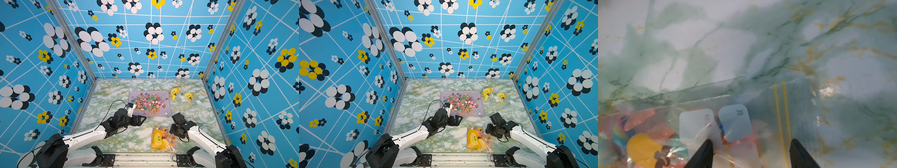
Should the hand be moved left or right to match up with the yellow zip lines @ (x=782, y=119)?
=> right
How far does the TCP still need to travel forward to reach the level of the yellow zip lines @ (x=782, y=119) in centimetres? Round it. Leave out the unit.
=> 1
